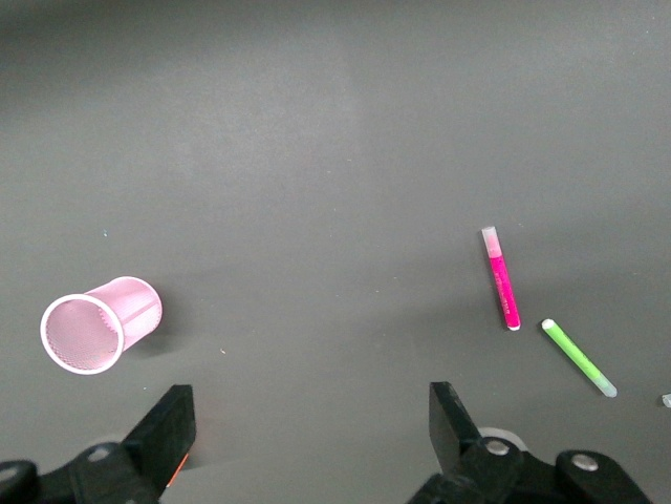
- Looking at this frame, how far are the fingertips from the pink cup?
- 43.4 cm.
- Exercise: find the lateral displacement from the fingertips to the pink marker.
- 21.1 cm right.
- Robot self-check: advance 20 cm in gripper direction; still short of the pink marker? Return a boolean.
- True
